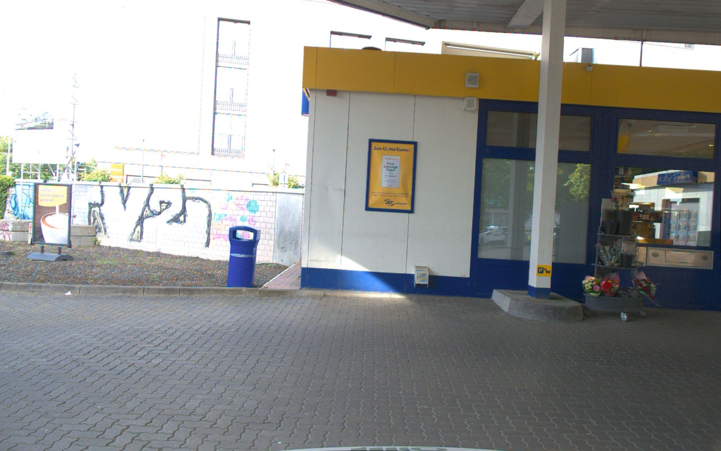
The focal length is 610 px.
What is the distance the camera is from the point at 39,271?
1072 cm

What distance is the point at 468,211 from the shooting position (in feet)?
30.4

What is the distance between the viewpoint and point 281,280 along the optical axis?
1034cm

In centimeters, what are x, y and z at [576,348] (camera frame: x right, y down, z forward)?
(228, 130, 657)

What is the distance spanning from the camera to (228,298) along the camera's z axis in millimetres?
8999

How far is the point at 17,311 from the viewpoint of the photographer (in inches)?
322

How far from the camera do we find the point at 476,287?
9295mm

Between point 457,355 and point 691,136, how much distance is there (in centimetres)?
799

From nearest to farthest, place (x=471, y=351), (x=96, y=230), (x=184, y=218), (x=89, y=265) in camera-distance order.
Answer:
(x=471, y=351) → (x=89, y=265) → (x=184, y=218) → (x=96, y=230)

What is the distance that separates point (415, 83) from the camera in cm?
913

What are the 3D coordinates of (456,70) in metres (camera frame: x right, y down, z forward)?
(1.36, -2.17, 9.15)

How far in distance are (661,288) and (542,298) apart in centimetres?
239

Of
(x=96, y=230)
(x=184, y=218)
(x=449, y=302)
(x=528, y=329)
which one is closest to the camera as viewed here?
(x=528, y=329)

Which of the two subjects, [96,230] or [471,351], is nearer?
[471,351]

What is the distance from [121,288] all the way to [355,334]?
439cm

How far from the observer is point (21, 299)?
903 cm

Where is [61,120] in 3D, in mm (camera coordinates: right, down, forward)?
(-8928, -2822, 17780)

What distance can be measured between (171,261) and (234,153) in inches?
1022

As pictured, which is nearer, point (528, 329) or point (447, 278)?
point (528, 329)

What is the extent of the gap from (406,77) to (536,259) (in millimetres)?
3185

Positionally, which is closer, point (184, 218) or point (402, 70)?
point (402, 70)

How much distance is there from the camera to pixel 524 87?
9.12m

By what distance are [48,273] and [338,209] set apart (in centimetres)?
530
